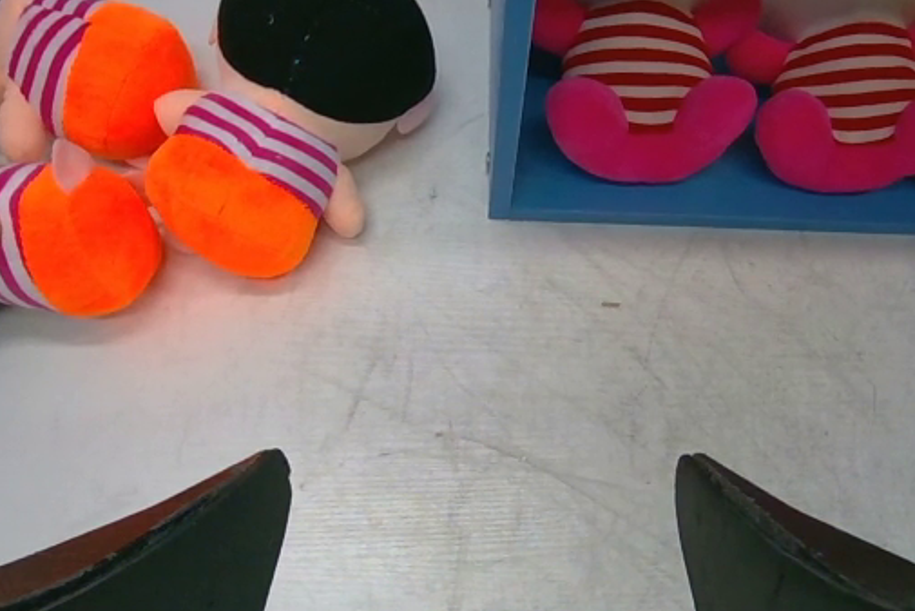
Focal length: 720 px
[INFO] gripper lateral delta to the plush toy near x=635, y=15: Right 6.6cm.
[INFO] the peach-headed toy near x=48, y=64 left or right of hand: Left.
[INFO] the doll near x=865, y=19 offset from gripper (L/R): Right 19.0cm.
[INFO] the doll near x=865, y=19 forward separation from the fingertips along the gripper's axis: 31.1cm.
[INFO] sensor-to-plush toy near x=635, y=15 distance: 37.1cm.
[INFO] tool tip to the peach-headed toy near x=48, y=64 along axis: 27.0cm.
